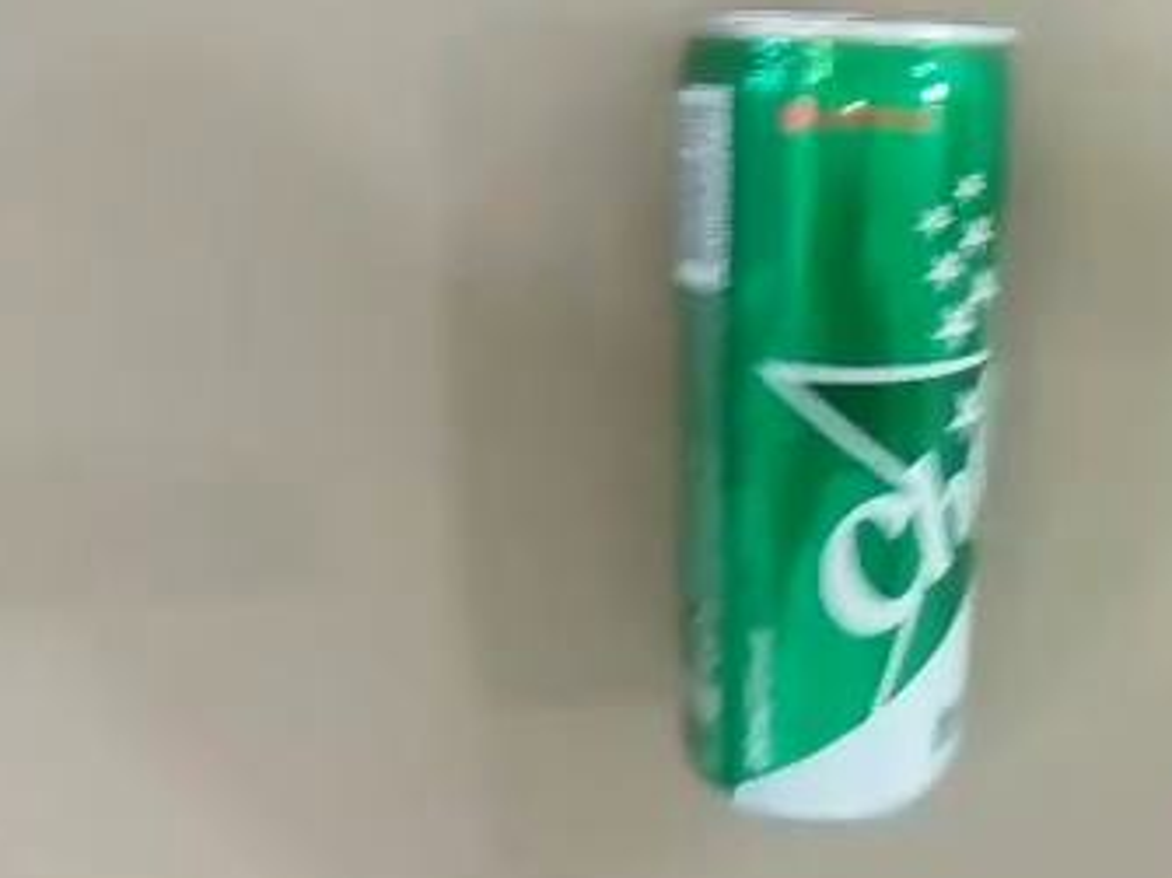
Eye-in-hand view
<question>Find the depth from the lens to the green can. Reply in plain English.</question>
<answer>The camera depth at the green can is 17.7 cm.</answer>
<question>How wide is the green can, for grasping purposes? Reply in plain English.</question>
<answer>The green can measures 5.1 cm across.</answer>
